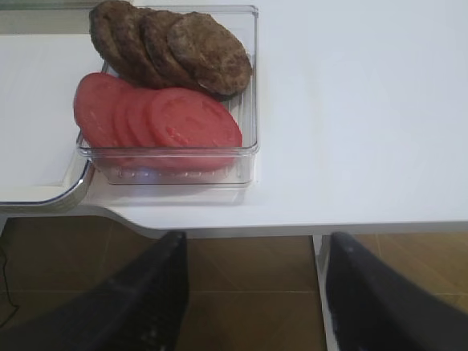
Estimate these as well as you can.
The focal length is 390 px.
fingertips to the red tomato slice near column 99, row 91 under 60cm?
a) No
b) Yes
b
